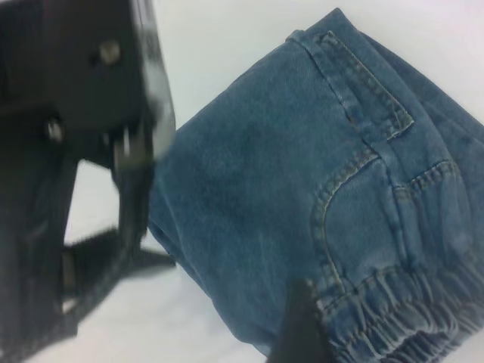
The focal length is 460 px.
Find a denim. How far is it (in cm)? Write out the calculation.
Position in the image: (330, 172)
Opposite edges: (236, 80), (454, 348)
Size in pixels = √((454 − 236)² + (348 − 80)²) = 345 px
Actual size ≈ 26.1 cm
Distance = focal length × actual size / size in pixels = 460 × 26.1 / 345 = 34.8 cm
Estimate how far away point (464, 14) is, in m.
0.39
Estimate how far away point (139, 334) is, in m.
0.38
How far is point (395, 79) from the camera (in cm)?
36.7
